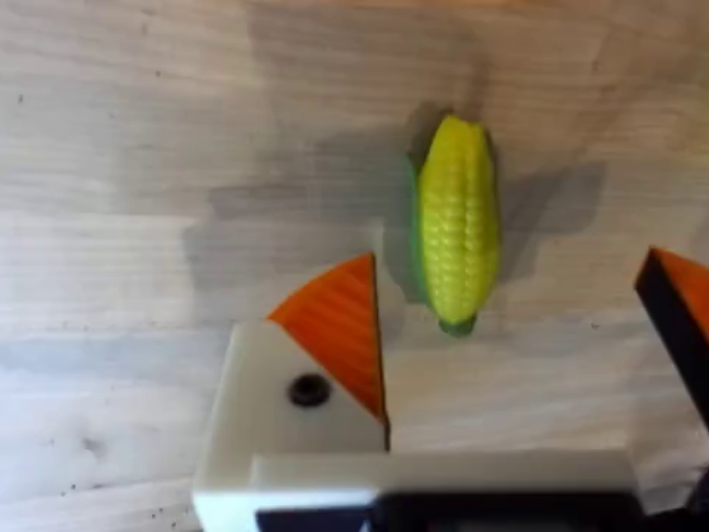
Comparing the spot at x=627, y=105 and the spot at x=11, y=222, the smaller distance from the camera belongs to the spot at x=11, y=222.
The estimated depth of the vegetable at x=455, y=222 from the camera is 8.0 inches.
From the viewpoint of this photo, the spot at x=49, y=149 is 7.0 inches away.
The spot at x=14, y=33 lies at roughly 6.4 inches from the camera.
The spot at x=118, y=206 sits 7.5 inches from the camera.
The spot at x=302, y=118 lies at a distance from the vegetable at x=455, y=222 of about 2.7 inches.
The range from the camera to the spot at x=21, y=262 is 7.5 inches.
